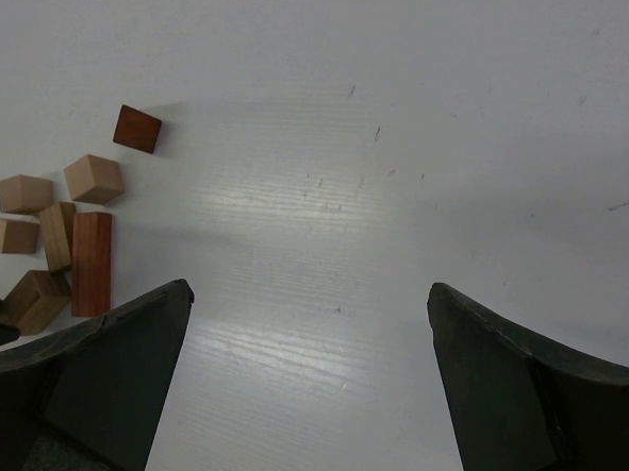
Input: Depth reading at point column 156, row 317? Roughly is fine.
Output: Depth: 12 cm.
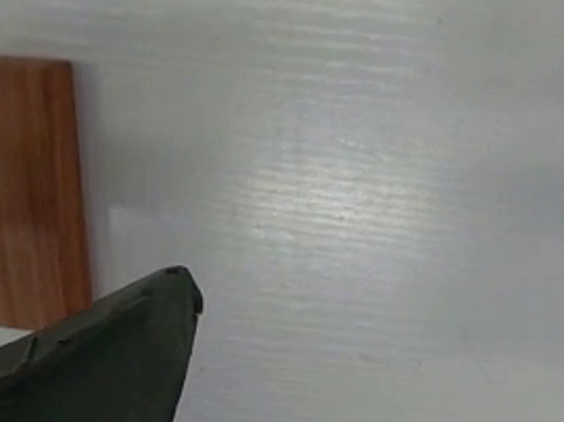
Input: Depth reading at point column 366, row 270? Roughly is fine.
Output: Depth: 26 cm.
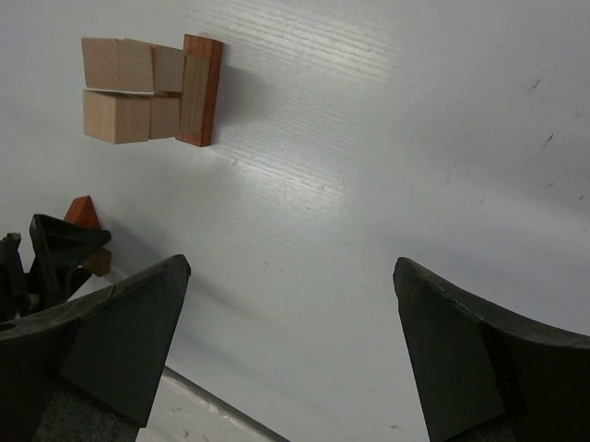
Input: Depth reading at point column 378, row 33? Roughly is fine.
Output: Depth: 26 cm.
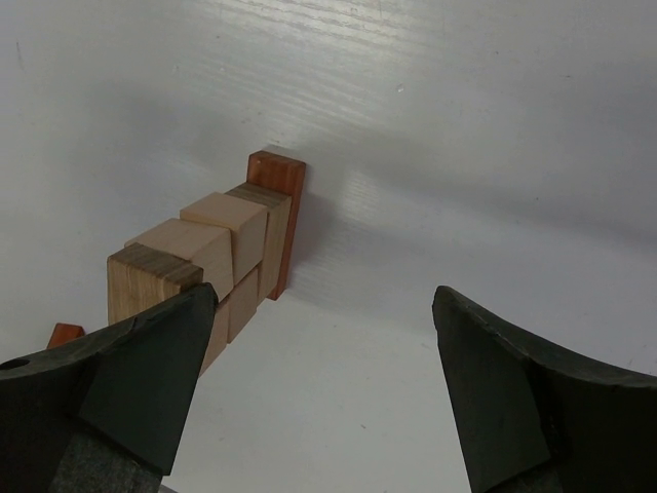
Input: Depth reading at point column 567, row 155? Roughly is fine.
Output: Depth: 19 cm.
